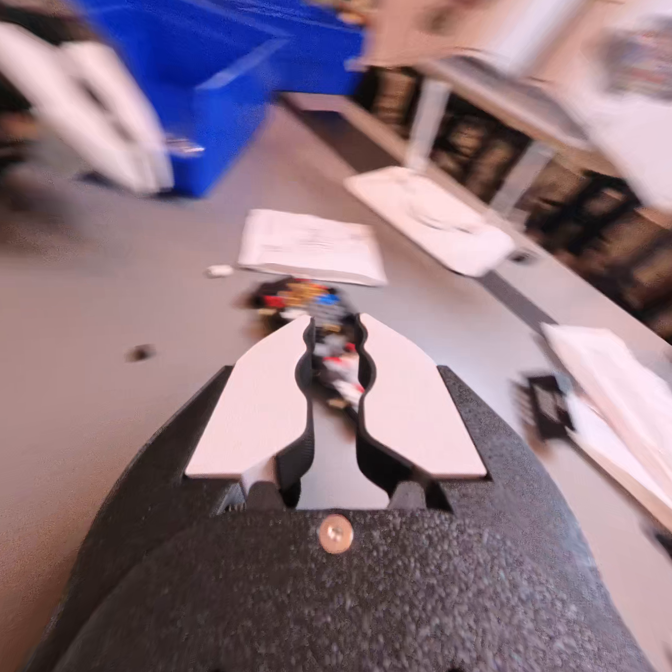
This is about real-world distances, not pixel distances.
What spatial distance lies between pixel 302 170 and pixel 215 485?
435 millimetres

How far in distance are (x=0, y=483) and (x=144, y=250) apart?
0.186 metres

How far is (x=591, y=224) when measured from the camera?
1.839 metres

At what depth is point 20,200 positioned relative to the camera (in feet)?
0.816

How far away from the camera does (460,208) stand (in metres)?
0.448

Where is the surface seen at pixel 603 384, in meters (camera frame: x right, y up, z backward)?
(0.254, -0.046, -0.268)

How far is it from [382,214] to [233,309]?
250mm

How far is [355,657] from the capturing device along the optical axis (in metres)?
0.037

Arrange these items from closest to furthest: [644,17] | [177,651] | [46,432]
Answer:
[177,651], [46,432], [644,17]

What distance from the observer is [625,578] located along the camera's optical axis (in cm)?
19.4

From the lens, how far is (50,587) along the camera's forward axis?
0.129 meters

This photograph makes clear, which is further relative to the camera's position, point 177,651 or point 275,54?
point 275,54

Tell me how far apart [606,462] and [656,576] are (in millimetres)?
74

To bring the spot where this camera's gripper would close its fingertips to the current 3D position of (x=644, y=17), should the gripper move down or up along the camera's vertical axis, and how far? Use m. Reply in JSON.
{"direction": "up", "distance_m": 0.208}

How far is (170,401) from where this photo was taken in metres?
0.187

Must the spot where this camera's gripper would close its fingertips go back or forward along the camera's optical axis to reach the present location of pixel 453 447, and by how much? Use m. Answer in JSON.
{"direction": "back", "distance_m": 0.076}

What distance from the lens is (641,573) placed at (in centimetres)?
19.8

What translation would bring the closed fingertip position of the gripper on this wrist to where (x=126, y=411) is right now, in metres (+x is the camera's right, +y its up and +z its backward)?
(-0.132, -0.056, -0.033)

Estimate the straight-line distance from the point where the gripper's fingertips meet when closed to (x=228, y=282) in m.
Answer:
0.153

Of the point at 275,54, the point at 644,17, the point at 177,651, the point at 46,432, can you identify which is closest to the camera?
the point at 177,651

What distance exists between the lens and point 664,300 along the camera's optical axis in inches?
54.15

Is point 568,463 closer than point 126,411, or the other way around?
point 126,411

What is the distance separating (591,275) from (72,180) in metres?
2.264

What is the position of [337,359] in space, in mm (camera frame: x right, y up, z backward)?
(1, -18, -210)

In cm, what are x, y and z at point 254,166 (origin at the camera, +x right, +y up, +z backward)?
(-10.9, 22.5, -37.5)

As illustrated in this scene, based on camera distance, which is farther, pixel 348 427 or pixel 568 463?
pixel 568 463

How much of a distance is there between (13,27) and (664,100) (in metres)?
0.412
